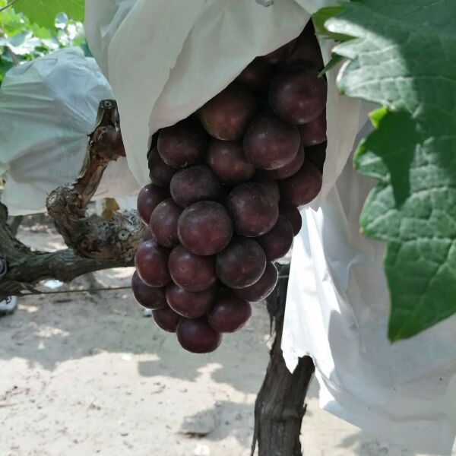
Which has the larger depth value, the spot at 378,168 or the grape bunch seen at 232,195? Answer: grape bunch seen at 232,195
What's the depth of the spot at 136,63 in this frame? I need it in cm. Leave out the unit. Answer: 46.7
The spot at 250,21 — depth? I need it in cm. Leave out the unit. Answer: 45.0
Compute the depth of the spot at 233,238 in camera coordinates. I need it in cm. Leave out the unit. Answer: 46.9
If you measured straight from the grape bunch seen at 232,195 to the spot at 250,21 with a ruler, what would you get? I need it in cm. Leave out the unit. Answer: 9.1
